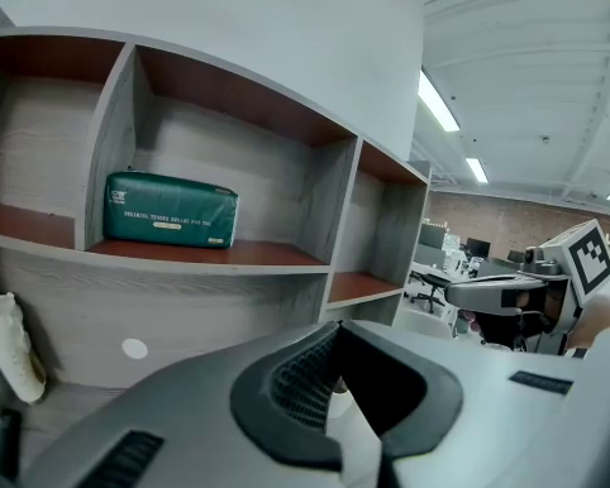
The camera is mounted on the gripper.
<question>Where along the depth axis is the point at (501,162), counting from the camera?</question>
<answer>around 2.210 metres</answer>
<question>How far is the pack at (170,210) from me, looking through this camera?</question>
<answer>around 0.205 metres</answer>
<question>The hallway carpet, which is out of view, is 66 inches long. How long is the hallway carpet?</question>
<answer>The hallway carpet is 66 inches long.</answer>
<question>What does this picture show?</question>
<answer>A gripper's jaws in front of a wooden shelf unit holding a green package, with an office area in the background on the right.</answer>
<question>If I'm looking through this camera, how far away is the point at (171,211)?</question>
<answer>around 0.206 metres</answer>
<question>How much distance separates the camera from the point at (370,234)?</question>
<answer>around 0.506 metres</answer>
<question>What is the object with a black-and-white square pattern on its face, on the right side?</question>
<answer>A fiducial marker cube</answer>
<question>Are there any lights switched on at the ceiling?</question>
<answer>Yes, there are.</answer>
